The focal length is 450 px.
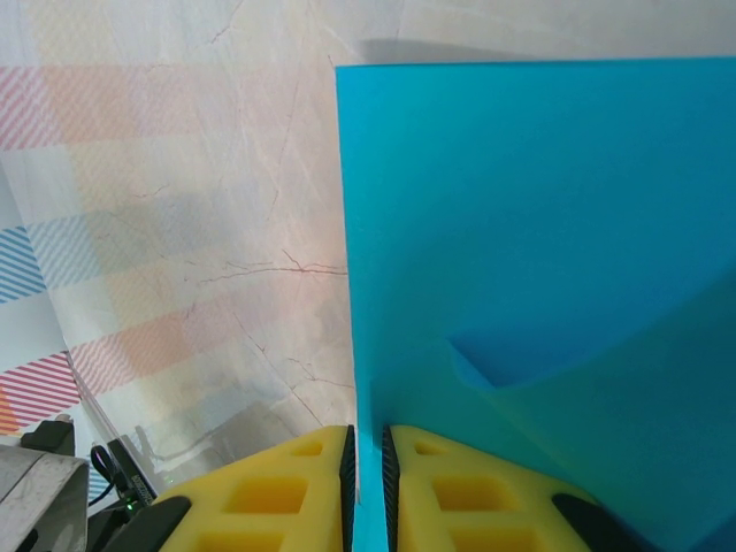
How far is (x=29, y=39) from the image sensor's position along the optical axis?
223 millimetres

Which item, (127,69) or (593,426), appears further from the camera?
(127,69)

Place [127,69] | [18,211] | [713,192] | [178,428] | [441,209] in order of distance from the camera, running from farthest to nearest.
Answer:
[18,211] → [178,428] → [127,69] → [441,209] → [713,192]

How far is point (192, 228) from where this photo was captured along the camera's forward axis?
0.141 meters

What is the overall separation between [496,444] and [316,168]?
58 millimetres

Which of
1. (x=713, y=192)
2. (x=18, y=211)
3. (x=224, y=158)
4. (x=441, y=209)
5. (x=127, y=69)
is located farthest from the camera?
(x=18, y=211)

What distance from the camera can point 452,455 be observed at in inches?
2.91

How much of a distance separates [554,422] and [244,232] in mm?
85

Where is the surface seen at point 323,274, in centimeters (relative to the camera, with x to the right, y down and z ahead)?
(-0.8, -0.1, 9.6)

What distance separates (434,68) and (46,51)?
22.8 centimetres

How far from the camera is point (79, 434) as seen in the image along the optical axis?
2.110 feet

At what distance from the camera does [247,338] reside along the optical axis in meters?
0.136

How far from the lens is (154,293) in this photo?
0.643 ft

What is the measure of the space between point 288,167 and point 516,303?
0.182 ft

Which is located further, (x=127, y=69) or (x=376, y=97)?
(x=127, y=69)

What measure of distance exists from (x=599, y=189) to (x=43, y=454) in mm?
131

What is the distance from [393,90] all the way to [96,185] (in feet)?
0.656

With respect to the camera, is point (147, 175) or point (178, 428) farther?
point (178, 428)

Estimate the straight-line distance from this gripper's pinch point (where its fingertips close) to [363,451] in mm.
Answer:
10

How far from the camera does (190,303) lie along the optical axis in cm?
16.4

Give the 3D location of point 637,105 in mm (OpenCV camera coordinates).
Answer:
(27, -17, 44)

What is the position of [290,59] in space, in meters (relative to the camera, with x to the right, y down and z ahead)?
(-0.013, -0.040, 0.083)

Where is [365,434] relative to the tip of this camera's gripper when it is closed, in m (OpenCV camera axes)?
(-0.001, 0.000, 0.007)

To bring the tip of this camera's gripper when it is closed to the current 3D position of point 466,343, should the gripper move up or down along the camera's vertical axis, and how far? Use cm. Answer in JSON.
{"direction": "up", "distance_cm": 2.5}

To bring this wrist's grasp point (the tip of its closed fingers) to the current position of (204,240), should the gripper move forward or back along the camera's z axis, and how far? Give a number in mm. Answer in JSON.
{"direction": "forward", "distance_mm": 45}

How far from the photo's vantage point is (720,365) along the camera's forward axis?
0.148 ft

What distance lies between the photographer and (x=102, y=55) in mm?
155
